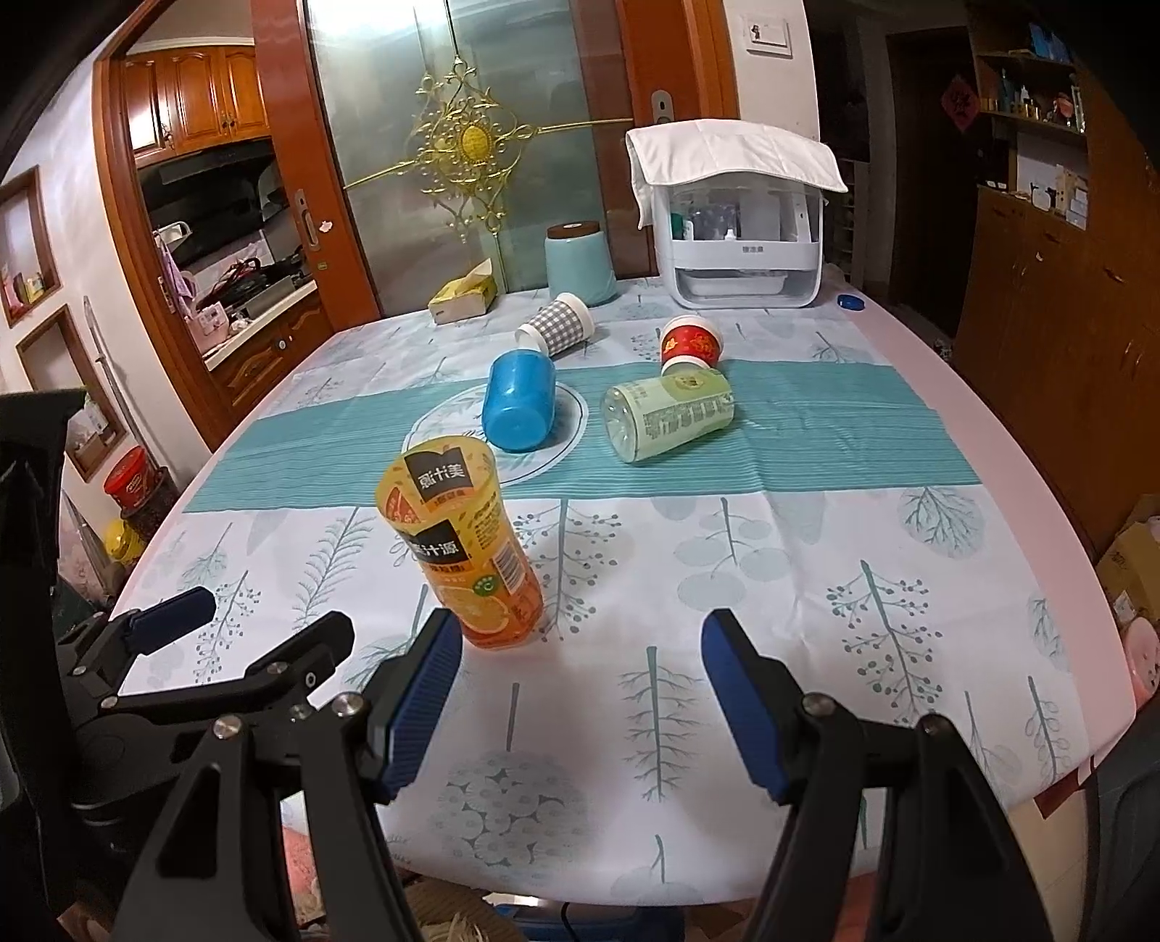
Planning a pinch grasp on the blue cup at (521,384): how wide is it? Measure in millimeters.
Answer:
Approximately 66 millimeters.
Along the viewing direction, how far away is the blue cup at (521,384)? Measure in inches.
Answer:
The depth is 15.9 inches.
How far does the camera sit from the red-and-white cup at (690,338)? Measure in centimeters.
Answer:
It's roughly 42.1 centimeters from the lens.
